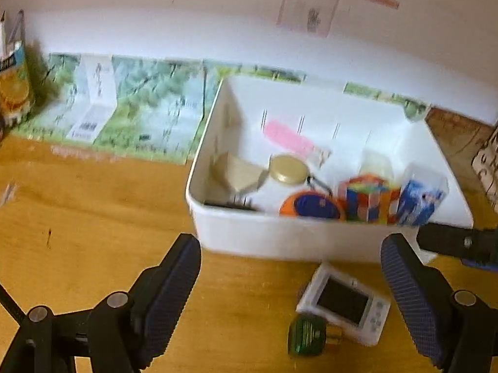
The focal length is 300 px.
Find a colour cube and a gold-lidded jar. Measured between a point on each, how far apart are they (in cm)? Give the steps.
Colour cube: at (368, 201), depth ≈ 31.9 cm
Gold-lidded jar: at (287, 169), depth ≈ 39.9 cm
Difference in the image plane ≈ 9.4 cm
Depth difference = 39.9 - 31.9 = 8.0 cm
Distance = sqrt(difference in the image plane^2 + depth difference^2) = sqrt(9.4^2 + 8.0^2) = 12.3 cm
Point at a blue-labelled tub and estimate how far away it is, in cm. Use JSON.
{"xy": [422, 197], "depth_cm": 32.8}
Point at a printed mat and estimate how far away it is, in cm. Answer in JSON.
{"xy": [130, 111], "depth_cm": 44.4}
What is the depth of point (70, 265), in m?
0.25
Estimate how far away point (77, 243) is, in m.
0.27
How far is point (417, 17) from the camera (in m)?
0.36
